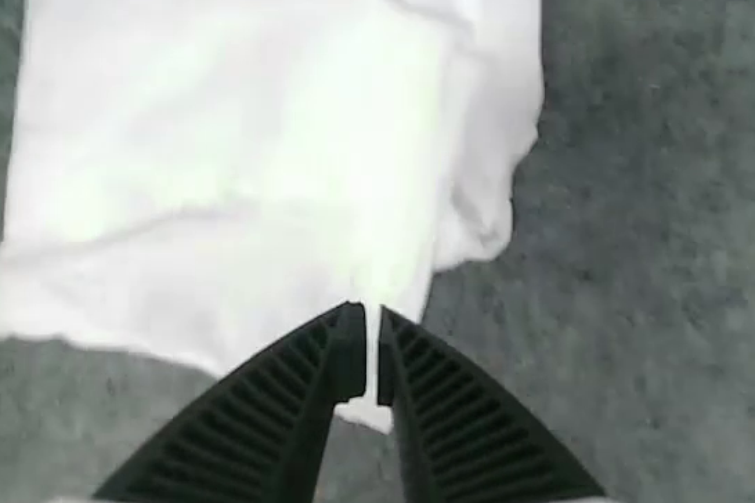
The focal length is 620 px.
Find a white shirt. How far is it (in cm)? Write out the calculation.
Pixel: (241, 136)
Endpoints: (14, 122), (510, 186)
Apparent size = √((510 − 14)² + (186 − 122)²) = 500 px
True size ≈ 17.6 cm
Depth = focal length × true size / apparent size = 620 × 17.6 / 500 = 21.8 cm
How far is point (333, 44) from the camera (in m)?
0.218
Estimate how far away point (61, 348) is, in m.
0.236
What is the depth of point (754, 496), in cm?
24.5
